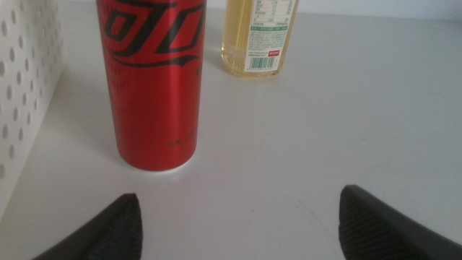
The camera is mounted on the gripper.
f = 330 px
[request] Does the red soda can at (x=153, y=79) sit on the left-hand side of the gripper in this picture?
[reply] Yep
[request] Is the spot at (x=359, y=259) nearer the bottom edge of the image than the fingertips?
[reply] Yep.
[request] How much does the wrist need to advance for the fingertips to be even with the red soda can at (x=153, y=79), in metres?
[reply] Estimated 0.075 metres.
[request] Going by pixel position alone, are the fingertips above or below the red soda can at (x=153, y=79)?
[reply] The fingertips appear below the red soda can at (x=153, y=79) in the camera image.
